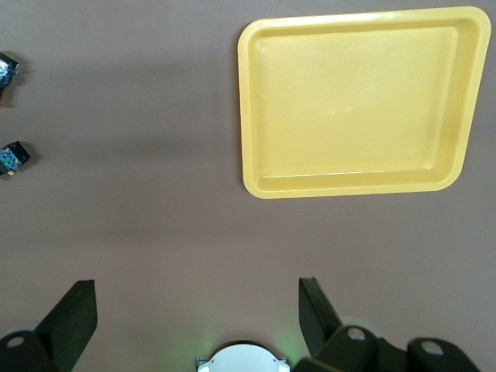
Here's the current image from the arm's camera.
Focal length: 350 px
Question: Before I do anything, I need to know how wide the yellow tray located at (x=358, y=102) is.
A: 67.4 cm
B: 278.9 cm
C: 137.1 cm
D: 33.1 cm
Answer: D

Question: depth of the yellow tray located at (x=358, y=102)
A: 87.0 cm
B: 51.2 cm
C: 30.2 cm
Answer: B

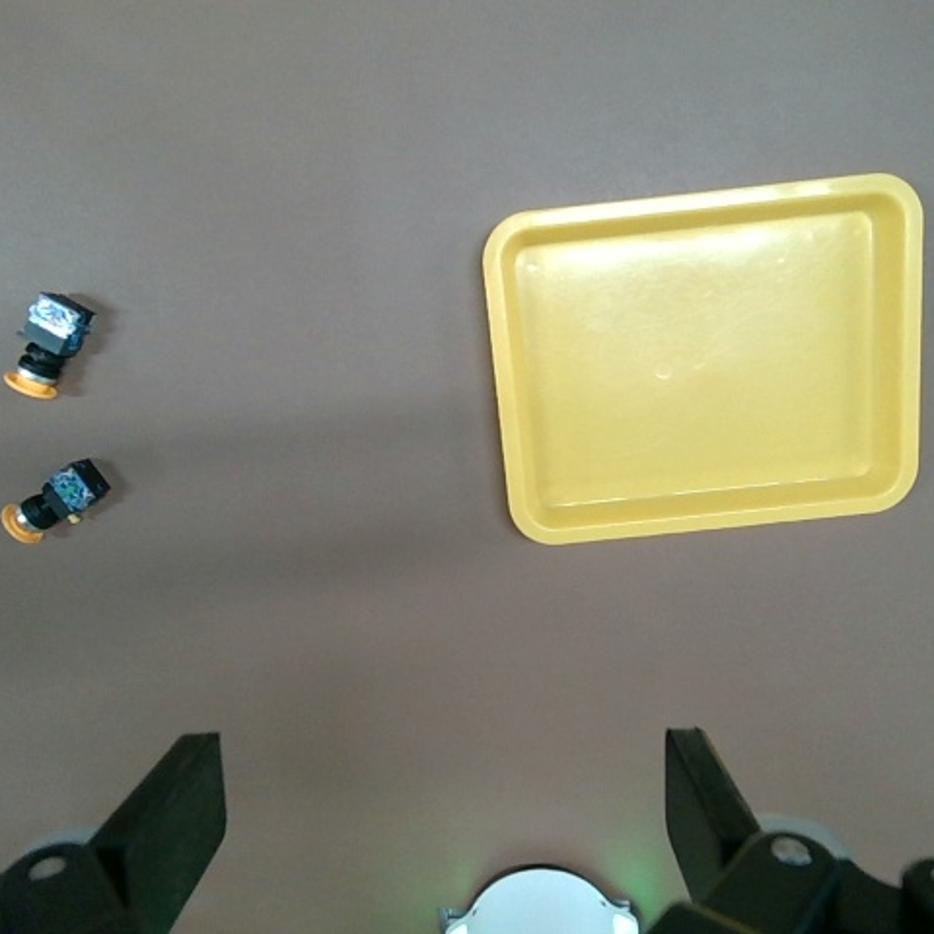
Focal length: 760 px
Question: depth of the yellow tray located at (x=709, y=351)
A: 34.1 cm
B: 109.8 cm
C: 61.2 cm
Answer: C

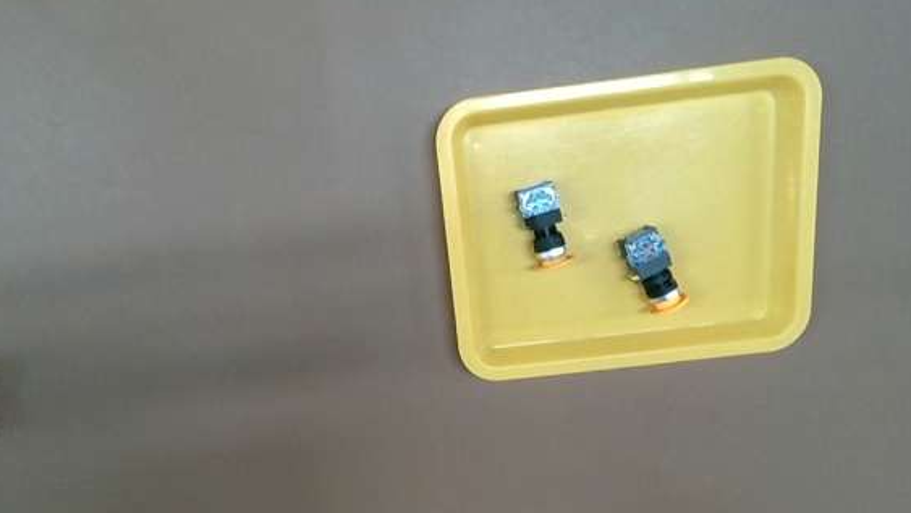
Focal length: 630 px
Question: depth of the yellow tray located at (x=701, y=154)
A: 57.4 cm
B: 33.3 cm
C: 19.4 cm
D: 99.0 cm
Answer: A

